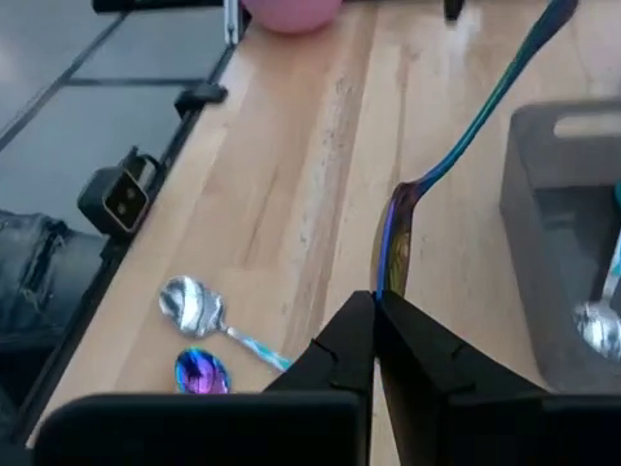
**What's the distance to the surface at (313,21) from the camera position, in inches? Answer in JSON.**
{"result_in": 21.4}

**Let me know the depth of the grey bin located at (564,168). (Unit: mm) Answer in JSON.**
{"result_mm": 334}

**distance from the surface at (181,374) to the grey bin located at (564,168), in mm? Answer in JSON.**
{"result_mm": 334}

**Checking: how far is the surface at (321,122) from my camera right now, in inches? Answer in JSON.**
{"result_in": 17.8}

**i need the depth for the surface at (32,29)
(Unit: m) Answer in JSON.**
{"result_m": 2.768}

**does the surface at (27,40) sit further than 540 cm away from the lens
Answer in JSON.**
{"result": false}

